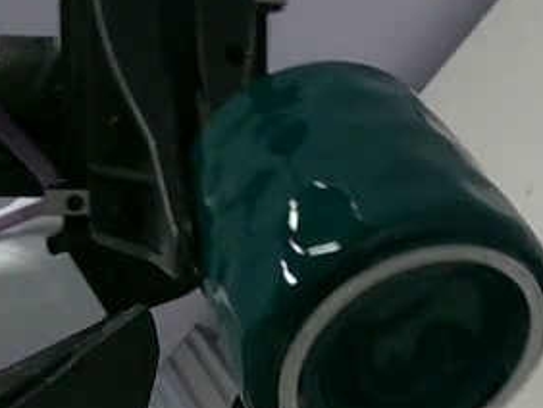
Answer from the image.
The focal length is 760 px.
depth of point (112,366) It's 13.3 centimeters away.
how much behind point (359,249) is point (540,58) Approximately 57.5 centimeters.
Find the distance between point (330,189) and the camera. About 17.4 centimeters from the camera.
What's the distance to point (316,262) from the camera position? That's 16.3 centimeters.
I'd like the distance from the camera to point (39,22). Estimated at 71.2 centimeters.
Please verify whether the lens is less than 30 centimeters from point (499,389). yes
